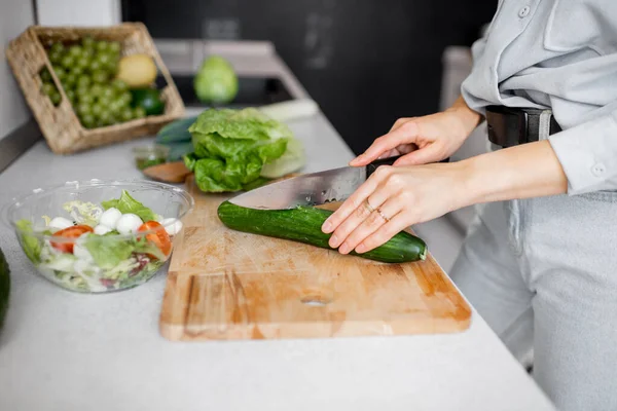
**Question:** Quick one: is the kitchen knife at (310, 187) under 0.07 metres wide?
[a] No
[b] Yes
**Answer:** [b] Yes

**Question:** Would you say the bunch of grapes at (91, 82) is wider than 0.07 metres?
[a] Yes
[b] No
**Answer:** [a] Yes

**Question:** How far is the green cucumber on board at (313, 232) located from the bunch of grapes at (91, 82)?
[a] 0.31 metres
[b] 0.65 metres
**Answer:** [b] 0.65 metres

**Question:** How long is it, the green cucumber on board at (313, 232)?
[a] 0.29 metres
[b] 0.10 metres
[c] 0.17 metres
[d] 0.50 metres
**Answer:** [a] 0.29 metres

